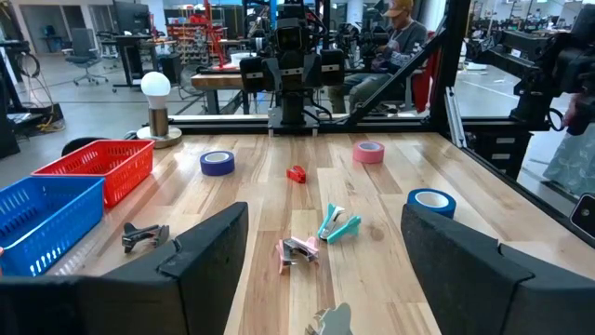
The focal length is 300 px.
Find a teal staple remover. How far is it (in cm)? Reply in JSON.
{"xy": [331, 233], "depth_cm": 38.3}
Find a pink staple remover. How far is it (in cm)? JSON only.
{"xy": [290, 246], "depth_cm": 34.7}
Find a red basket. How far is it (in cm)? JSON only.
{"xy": [121, 166], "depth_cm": 45.4}
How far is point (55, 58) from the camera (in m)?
4.557
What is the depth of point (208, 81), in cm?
137.5
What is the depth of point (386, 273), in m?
0.326
